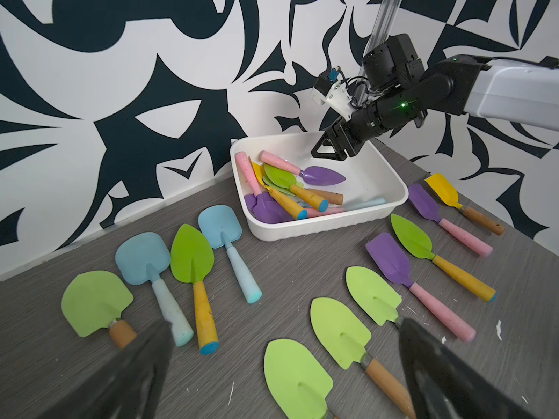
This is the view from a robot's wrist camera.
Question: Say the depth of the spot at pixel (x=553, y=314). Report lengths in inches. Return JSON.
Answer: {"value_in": 17.1}

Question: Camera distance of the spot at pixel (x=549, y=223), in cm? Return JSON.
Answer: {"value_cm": 56.5}

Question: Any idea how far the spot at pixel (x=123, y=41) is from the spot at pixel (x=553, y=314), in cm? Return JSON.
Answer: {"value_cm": 83.0}

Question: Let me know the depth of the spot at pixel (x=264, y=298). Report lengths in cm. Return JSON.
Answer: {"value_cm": 39.1}

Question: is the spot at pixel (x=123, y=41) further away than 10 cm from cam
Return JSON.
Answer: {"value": true}

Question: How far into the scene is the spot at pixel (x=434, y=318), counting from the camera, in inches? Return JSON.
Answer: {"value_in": 15.9}

